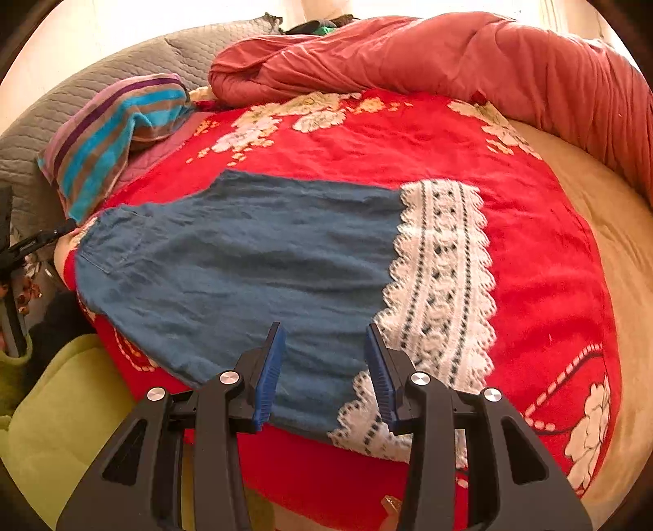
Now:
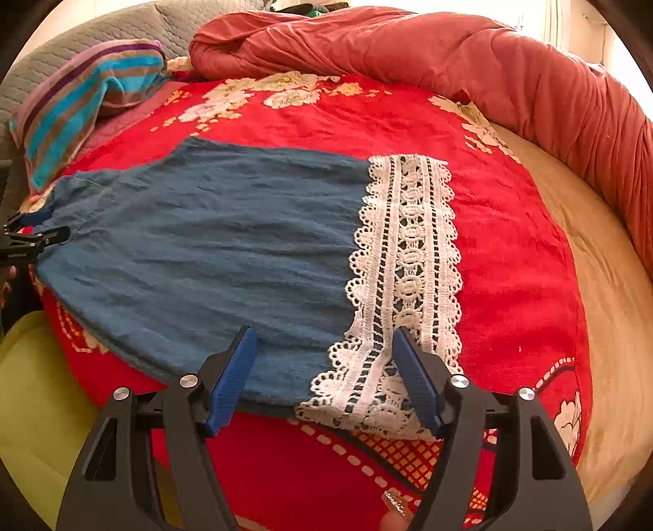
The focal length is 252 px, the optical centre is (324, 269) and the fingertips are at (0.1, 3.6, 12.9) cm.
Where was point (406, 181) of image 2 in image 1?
[439, 205]
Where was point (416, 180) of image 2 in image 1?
[449, 206]
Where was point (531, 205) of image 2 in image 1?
[555, 201]
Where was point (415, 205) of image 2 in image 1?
[448, 232]
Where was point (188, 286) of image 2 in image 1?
[233, 316]
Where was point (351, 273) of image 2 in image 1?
[384, 305]
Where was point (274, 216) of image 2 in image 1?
[312, 252]
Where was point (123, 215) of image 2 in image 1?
[170, 248]
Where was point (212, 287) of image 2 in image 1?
[255, 318]
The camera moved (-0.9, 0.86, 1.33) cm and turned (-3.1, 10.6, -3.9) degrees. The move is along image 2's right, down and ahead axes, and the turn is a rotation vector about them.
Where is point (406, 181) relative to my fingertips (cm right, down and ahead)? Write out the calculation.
Same point in image 1: (439, 205)
Lens distortion: too large to triangulate
Estimated depth ~ 18.0 cm
Right of the camera ~ 6.4 cm
Down from the camera ~ -6.8 cm
Offset = (right, down, depth) - fingertips = (6.4, -6.8, 18.0) - (0.1, 3.6, 12.9) = (6.3, -10.4, 5.1) cm
Between the fingers? no
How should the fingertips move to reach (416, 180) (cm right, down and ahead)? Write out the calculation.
Same point in image 1: (449, 206)
Lens distortion: too large to triangulate
Estimated depth ~ 17.5 cm
Right of the camera ~ 7.0 cm
Down from the camera ~ -6.8 cm
Offset = (right, down, depth) - fingertips = (7.0, -6.8, 17.5) - (0.1, 3.6, 12.9) = (6.9, -10.4, 4.6) cm
Between the fingers? no
